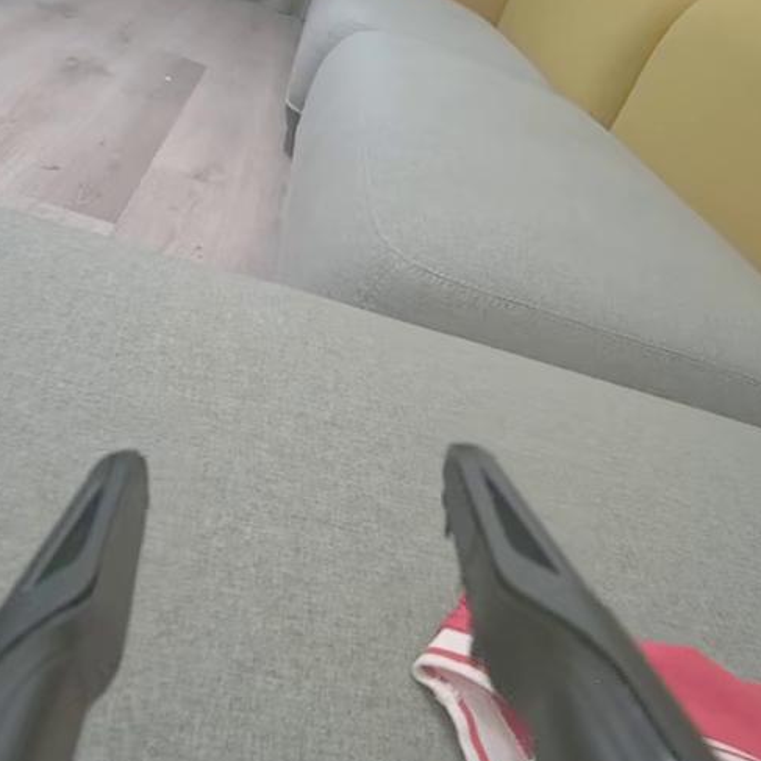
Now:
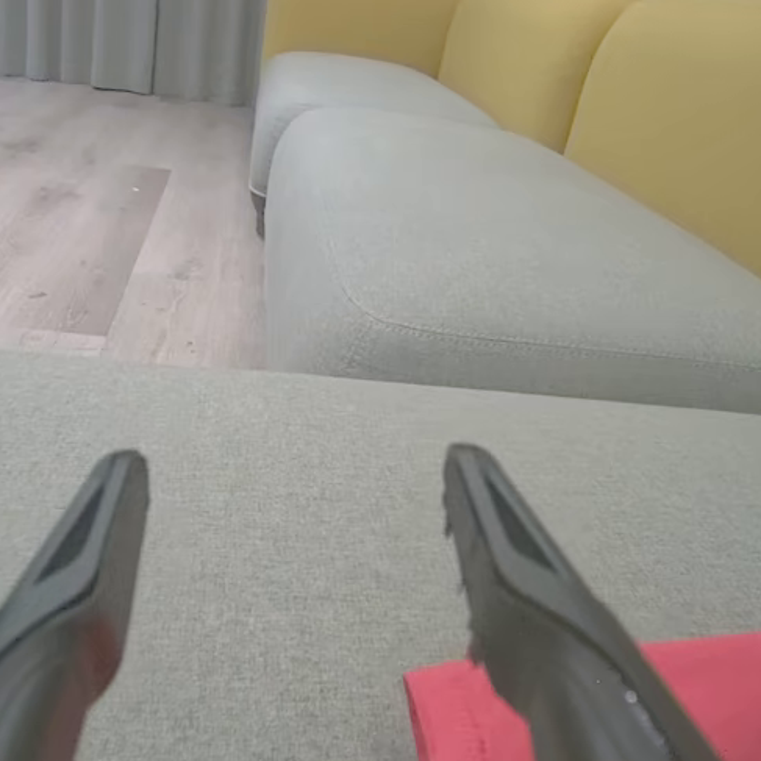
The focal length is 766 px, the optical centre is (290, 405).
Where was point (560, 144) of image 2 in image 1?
[608, 118]
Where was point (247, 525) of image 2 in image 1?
[255, 436]
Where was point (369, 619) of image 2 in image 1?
[365, 551]
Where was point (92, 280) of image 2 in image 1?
[109, 163]
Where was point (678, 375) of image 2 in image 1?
[685, 374]
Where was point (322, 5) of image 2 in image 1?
out of view
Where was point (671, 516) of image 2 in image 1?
[669, 508]
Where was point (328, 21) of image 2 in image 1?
out of view
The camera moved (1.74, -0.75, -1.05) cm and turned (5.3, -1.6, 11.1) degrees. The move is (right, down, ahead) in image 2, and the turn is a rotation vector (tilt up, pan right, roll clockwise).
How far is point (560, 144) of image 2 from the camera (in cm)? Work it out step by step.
Match in image 1: (608, 118)
Lens distortion: small
Without the rotation = (608, 118) rotated by (-5.3, 1.6, -11.1) degrees = (569, 137)
Disparity in x = 569 - 560 = 9 px, too small to triangulate
Depth by eye ≈ 167.8 cm
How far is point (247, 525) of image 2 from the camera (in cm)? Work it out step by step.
Match in image 1: (255, 436)
Lens distortion: small
Without the rotation = (255, 436) rotated by (-5.3, 1.6, -11.1) degrees = (290, 511)
Disparity in x = 290 - 247 = 43 px
Pixels from centre = 290 - 290 = 0 px
Depth = (focal length * move right - pixels from centre * move ahead) / disparity = (766 * 1.74 - 0 * (-1.05)) / 43 = (1332.84 - 0) / 43 = 1332.84 / 43 = 31.0 cm
